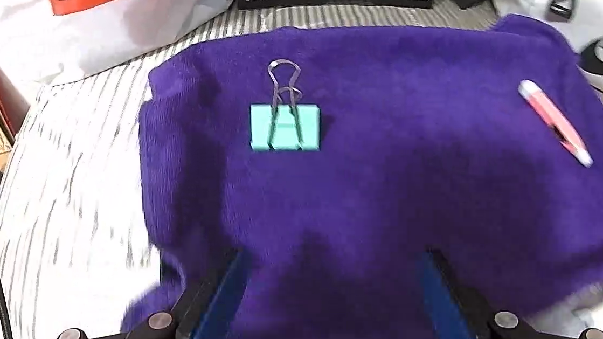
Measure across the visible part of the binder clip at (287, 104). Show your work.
Actual size ≈ 3.6 cm
Edge pixels: (251, 104), (310, 104)
Apparent size = 310 - 251 = 59 px
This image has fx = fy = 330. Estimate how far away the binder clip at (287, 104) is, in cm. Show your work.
Depth = focal length · actual size / apparent size = 330 · 3.6 / 59 = 20.1 cm
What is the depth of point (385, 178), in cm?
20.0
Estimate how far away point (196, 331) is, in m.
0.071
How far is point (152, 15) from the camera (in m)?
0.222
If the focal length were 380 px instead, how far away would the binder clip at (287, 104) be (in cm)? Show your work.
Depth = focal length · actual size / apparent size = 380 · 3.6 / 59 = 23.2 cm
